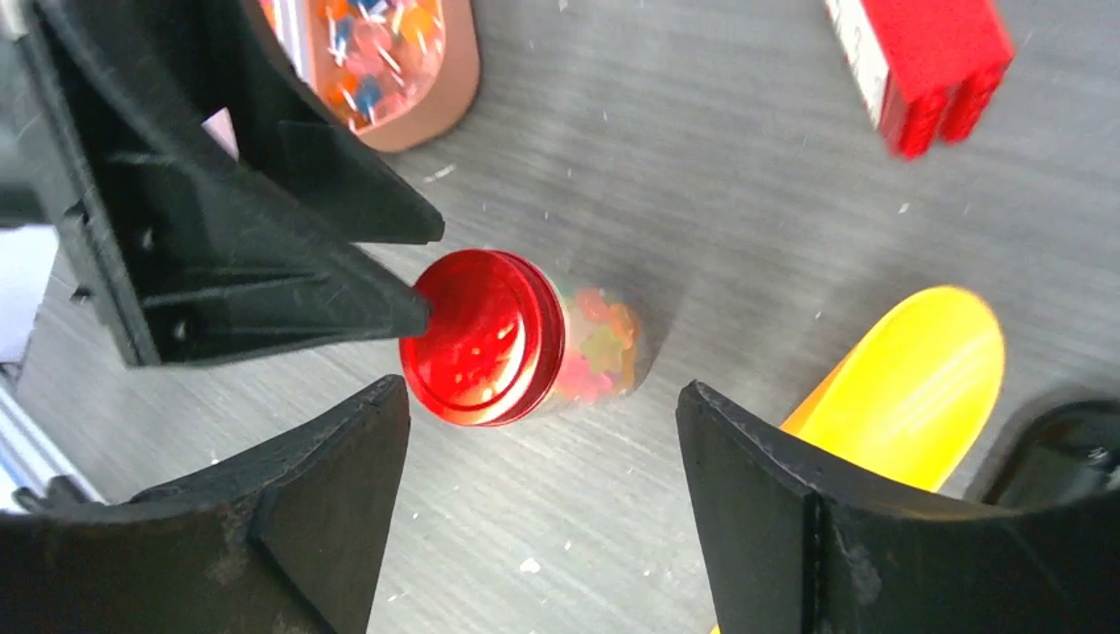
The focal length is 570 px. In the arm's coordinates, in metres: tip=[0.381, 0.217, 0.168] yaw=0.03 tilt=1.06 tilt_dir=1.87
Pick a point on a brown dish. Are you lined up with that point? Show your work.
Brown dish: pixel (383, 54)
Going straight down, the gripper lands at: (676, 395)
Error right in the picture ≈ -0.172 m
Error up in the picture ≈ 0.213 m
Picture right, in the arm's axes = (cos(yaw), sin(yaw)) = (cos(0.03), sin(0.03)) = (1.000, 0.030)
Picture up, in the arm's axes = (-sin(yaw), cos(yaw)) = (-0.030, 1.000)
Move = error right × picture right + error up × picture up = -0.172 × (1.000, 0.030) + 0.213 × (-0.030, 1.000) = (-0.178, 0.208) m
Target = tip + move = (0.381, 0.217) + (-0.178, 0.208) = (0.203, 0.425) m
Distance to move = √((-0.178)² + 0.208²) = 0.274 m
Lined up (within 0.02 m)? 0.274 ≥ 0.02, so no
